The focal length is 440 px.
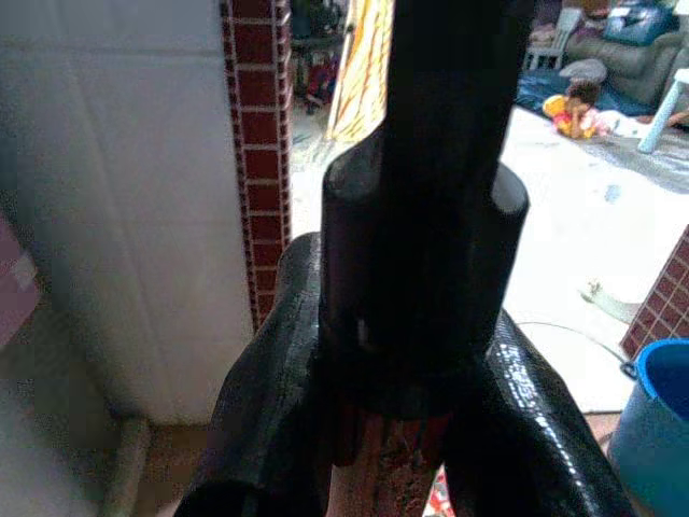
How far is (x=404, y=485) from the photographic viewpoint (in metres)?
0.07

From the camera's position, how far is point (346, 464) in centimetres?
7.3

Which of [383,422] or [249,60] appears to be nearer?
[383,422]

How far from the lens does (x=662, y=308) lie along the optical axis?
102.1 cm

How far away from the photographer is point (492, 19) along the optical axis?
0.169ft

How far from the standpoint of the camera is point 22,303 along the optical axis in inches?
20.97

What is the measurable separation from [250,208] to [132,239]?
0.627 ft

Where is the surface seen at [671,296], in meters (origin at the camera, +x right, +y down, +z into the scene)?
(0.742, 0.095, 0.998)

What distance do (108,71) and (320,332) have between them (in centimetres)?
58.6

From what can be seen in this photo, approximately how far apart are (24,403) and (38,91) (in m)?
0.38

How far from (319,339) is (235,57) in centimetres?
53.0

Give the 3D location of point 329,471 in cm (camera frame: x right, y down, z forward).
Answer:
(-0.2, 3.2, 6.6)

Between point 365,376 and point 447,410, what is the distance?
0.044 ft

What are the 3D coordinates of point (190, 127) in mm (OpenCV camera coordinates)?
(-201, -164, 567)

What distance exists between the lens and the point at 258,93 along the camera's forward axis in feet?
1.77

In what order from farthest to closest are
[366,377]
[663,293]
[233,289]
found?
1. [663,293]
2. [233,289]
3. [366,377]

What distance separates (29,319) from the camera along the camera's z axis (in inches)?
21.77

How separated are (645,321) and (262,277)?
952 millimetres

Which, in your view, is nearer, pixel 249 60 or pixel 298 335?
pixel 298 335

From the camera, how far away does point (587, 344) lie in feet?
3.83

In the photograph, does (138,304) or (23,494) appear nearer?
(23,494)

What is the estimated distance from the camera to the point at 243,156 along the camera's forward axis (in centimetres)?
58.5

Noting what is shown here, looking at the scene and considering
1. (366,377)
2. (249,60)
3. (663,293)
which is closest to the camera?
(366,377)
